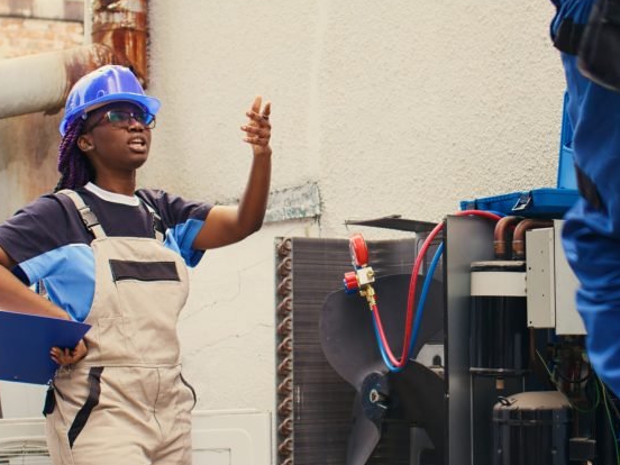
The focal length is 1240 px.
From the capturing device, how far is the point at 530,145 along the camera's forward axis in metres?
4.32

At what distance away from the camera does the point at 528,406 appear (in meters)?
3.06

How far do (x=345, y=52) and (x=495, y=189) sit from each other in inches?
51.2

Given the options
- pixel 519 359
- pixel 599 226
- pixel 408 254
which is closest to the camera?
pixel 599 226

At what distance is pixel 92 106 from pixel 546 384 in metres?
1.51

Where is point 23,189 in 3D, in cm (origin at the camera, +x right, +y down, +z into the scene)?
(-181, -27, 786)

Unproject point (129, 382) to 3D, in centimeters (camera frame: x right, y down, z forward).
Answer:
(-47, 39, 323)

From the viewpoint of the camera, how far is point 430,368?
348 centimetres

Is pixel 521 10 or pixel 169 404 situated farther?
pixel 521 10

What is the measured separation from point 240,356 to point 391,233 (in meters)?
1.30

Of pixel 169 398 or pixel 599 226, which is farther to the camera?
pixel 169 398

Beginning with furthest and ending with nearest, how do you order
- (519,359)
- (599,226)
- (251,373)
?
(251,373) > (519,359) > (599,226)

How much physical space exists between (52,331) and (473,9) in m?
2.27

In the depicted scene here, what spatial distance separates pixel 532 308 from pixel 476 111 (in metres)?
1.65

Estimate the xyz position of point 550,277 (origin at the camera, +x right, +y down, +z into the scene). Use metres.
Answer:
(0.60, 0.11, 3.09)

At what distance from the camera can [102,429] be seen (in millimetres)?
3169

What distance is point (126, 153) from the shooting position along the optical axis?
3569mm

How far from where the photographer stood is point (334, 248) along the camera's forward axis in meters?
3.99

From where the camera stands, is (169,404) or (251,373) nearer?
(169,404)

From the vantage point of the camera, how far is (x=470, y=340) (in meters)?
3.27

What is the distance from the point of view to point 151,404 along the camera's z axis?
3.28 meters

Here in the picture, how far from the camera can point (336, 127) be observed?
5.53 metres

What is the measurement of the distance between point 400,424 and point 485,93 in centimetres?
146
